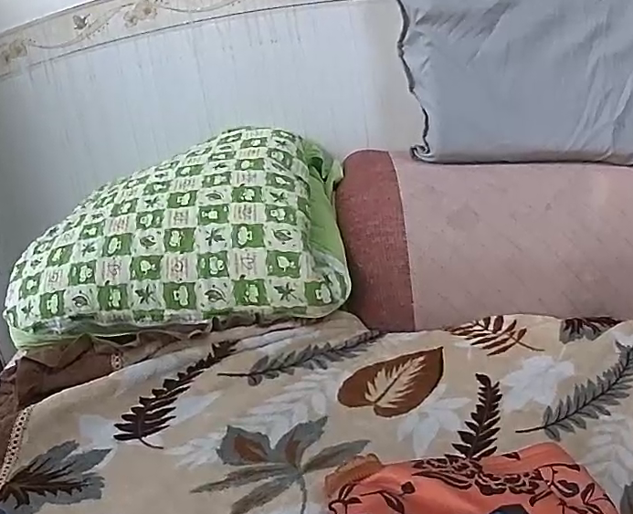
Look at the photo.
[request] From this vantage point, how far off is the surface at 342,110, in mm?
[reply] 1016 mm
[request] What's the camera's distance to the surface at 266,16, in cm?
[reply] 97.0 cm
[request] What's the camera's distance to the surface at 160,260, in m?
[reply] 0.736 m
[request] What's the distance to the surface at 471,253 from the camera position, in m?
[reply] 0.798 m
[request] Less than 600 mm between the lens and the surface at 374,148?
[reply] nope
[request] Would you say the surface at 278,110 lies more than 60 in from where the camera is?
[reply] nope
